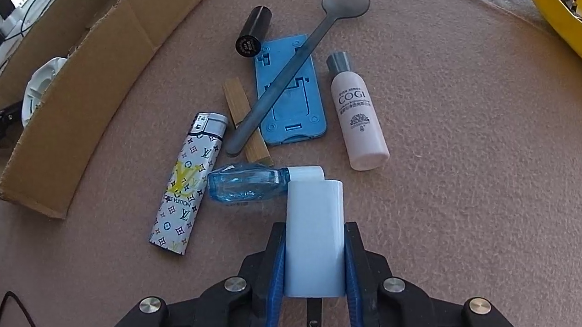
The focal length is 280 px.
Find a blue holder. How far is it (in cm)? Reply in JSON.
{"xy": [296, 117], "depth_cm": 15.8}
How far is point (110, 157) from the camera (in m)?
0.160
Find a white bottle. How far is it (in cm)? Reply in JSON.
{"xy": [367, 150], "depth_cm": 13.2}
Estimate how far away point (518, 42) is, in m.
0.186
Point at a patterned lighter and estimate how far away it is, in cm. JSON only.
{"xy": [186, 185], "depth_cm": 13.9}
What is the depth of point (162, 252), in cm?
13.5
